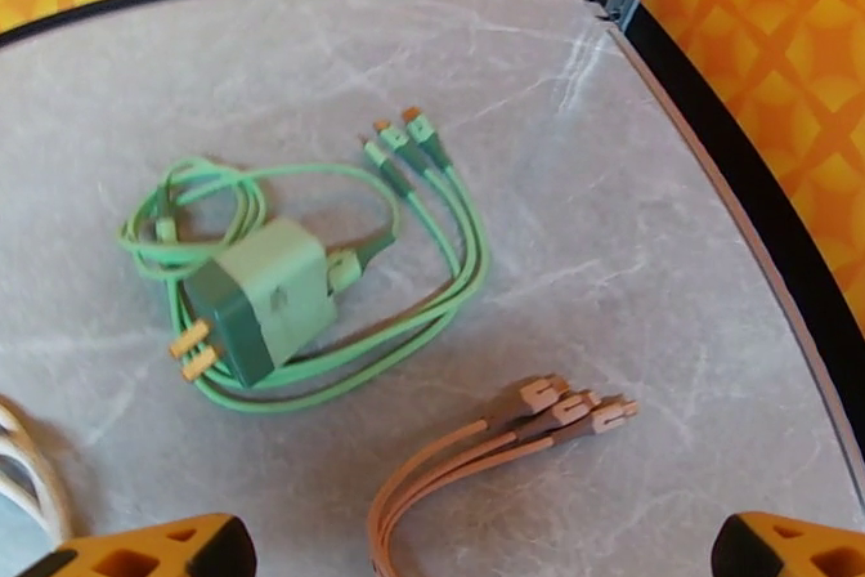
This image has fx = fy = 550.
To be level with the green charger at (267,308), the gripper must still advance 0.08 meters.
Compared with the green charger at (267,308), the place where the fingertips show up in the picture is lower.
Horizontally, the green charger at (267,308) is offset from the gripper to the left.
